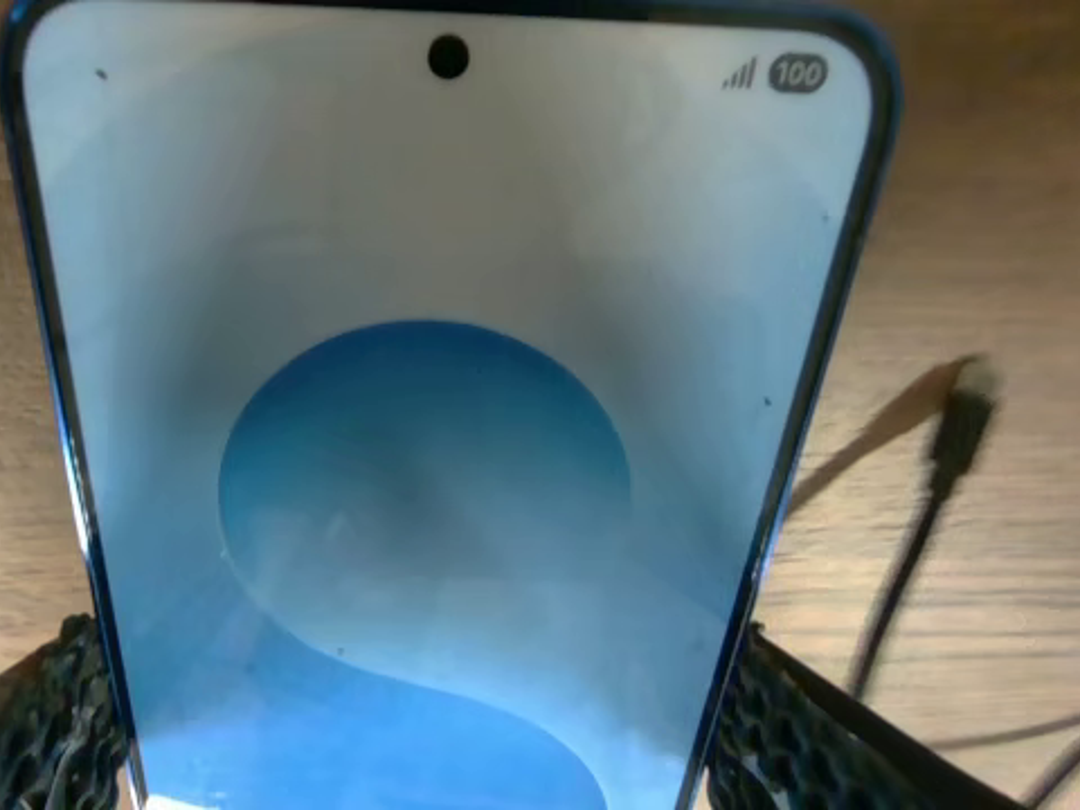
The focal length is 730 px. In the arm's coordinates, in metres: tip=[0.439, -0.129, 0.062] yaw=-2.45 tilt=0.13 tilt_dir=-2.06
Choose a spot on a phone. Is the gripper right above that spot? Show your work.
Phone: pixel (444, 237)
Going straight down, the gripper lands at: (426, 665)
Gap right in the picture ~ 0.000 m
Gap up in the picture ~ 0.057 m
Picture right, in the arm's axes = (cos(yaw), sin(yaw)) = (cos(-2.45), sin(-2.45)) = (-0.770, -0.638)
Picture up, in the arm's axes = (-sin(yaw), cos(yaw)) = (0.638, -0.770)
Move = gap right * picture right + gap up * picture up = 0.000 * (-0.770, -0.638) + 0.057 * (0.638, -0.770) = (0.036, -0.044) m
Goal = tip + move = (0.439, -0.129) + (0.036, -0.044) = (0.475, -0.173) m
Length of the move = sqrt(0.036**2 + (-0.044)**2) = 0.057 m
Lined up (within 0.02 m)? 0.057 >= 0.02, so no
